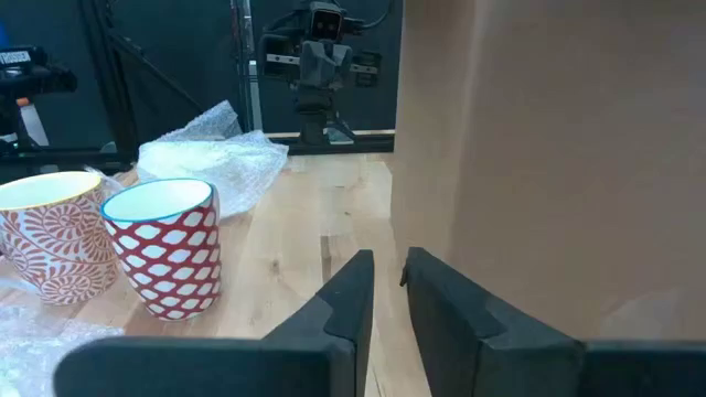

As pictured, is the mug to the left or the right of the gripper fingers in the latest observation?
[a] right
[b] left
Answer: b
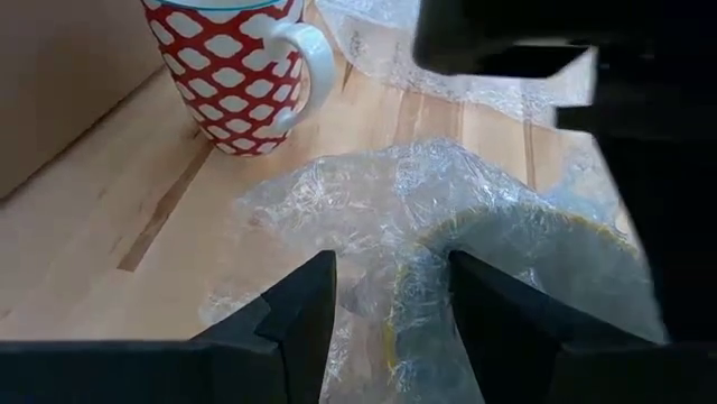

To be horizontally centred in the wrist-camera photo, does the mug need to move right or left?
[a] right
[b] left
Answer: a
